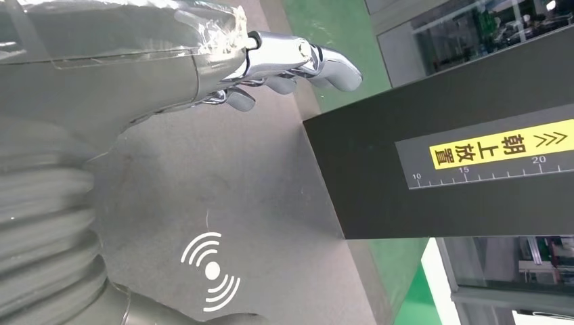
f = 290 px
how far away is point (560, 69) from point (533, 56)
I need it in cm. 1.7 centimetres
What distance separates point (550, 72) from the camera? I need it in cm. 19.1 centimetres
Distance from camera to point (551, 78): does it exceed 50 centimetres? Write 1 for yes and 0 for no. 0
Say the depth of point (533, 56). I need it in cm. 19.4 centimetres
